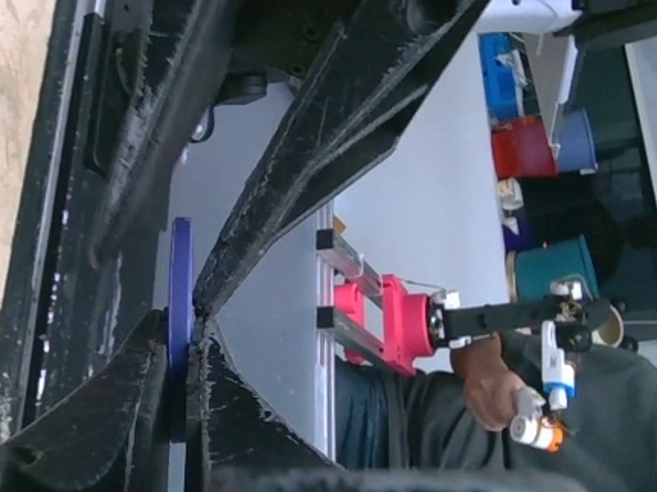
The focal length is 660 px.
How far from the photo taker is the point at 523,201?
2962 mm

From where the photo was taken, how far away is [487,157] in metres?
2.722

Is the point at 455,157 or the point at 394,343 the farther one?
the point at 455,157

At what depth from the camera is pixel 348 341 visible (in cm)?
99.3

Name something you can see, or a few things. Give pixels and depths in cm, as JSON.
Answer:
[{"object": "blue chip", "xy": [179, 291], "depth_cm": 12.4}]

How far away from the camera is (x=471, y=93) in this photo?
2803mm

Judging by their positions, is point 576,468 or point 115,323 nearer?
point 115,323

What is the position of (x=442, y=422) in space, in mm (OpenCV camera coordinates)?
(200, 321, 1254)

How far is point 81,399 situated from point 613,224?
299.1 centimetres

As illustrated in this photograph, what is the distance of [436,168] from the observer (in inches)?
107.77

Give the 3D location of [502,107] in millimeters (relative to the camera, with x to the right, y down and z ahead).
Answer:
(727, -598, 2941)

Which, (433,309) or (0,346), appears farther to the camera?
(433,309)

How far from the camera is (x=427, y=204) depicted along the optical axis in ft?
8.845

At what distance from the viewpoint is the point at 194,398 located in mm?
95

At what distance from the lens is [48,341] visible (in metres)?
0.402

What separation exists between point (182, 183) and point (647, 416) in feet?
3.185

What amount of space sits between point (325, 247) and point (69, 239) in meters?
0.536

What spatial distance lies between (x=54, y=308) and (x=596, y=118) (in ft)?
9.526
